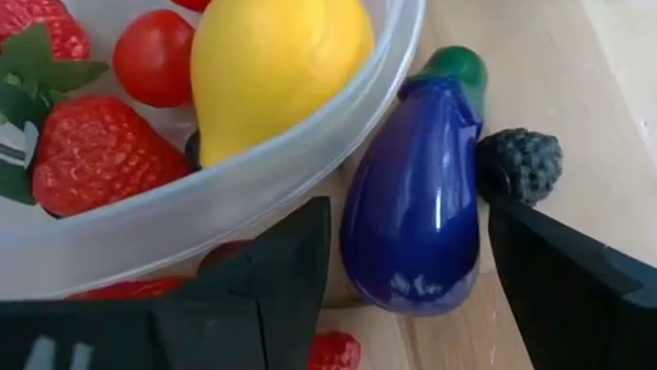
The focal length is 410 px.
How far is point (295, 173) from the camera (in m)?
0.086
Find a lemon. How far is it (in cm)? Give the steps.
Pixel: (282, 47)
Edges: (193, 85), (362, 4)
Size in pixels = √((362 − 193)² + (85 − 4)²) = 187 px
Real size ≈ 4.2 cm
Distance = focal length × real size / size in pixels = 410 × 4.2 / 187 = 9.2 cm
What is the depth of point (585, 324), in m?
0.065
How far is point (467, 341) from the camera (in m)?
0.116
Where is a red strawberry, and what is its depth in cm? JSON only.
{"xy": [107, 159], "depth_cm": 9.2}
